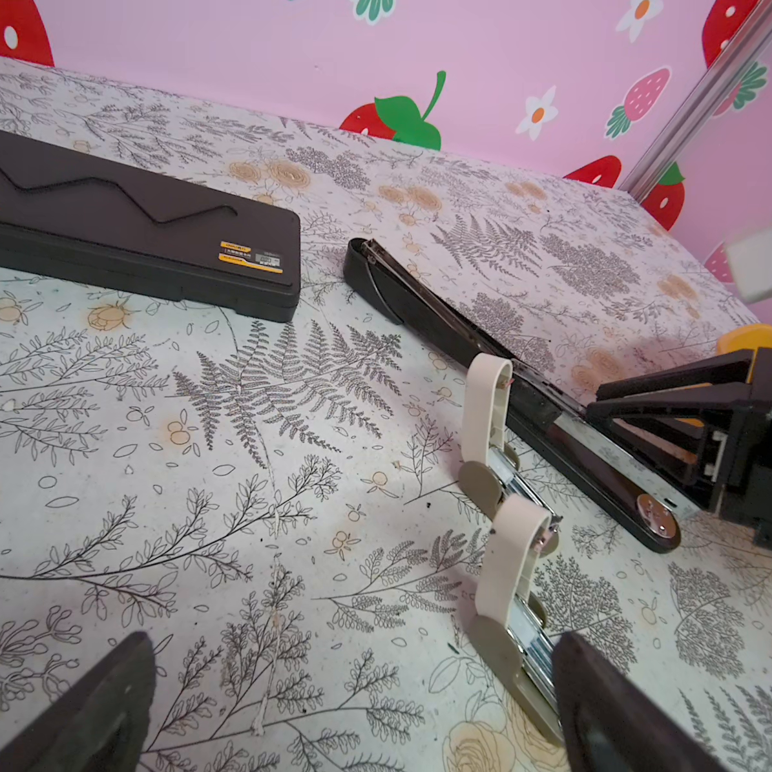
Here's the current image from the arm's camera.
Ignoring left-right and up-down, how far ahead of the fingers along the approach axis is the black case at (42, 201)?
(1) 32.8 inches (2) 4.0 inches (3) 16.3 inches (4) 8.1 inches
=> (4) 8.1 inches
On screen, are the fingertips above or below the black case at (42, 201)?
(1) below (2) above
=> (1) below
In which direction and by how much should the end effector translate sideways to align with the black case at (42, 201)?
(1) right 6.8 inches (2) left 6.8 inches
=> (2) left 6.8 inches
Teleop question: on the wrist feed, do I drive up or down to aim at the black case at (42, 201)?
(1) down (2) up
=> (2) up
